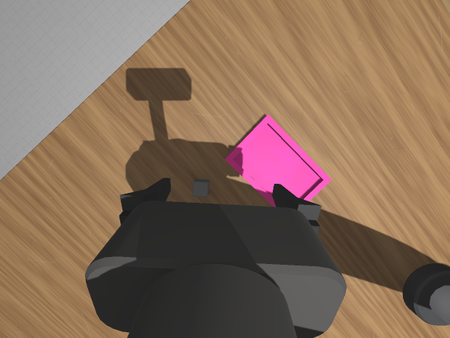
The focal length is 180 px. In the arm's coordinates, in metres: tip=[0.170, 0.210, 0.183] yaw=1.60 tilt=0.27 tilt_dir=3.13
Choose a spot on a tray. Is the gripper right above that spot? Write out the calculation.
Tray: pixel (276, 163)
Going straight down, the gripper lands at: (222, 170)
Error right in the picture ≈ 0.075 m
Error up in the picture ≈ 0.015 m
Picture right, in the arm's axes = (cos(yaw), sin(yaw)) = (cos(1.60), sin(1.60)) = (-0.029, 1.000)
Picture up, in the arm's axes = (-sin(yaw), cos(yaw)) = (-1.000, -0.029)
Move = error right × picture right + error up × picture up = 0.075 × (-0.029, 1.000) + 0.015 × (-1.000, -0.029) = (-0.017, 0.075) m
New position = tip + move = (0.170, 0.210) + (-0.017, 0.075) = (0.153, 0.285) m
Length of the move = √((-0.017)² + 0.075²) = 0.077 m
Lined up (within 0.02 m)? 0.077 ≥ 0.02, so no
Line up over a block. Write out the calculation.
Block: pixel (200, 188)
Going straight down, the gripper lands at: (222, 170)
Error right in the picture ≈ -0.028 m
Error up in the picture ≈ -0.022 m
Picture right, in the arm's axes = (cos(yaw), sin(yaw)) = (cos(1.60), sin(1.60)) = (-0.029, 1.000)
Picture up, in the arm's axes = (-sin(yaw), cos(yaw)) = (-1.000, -0.029)
Move = error right × picture right + error up × picture up = -0.028 × (-0.029, 1.000) + (-0.022) × (-1.000, -0.029) = (0.023, -0.027) m
New position = tip + move = (0.170, 0.210) + (0.023, -0.027) = (0.193, 0.183) m
Length of the move = √(0.023² + (-0.027)²) = 0.035 m
Lined up before the move (within 0.02 m)? 0.035 ≥ 0.02, so no
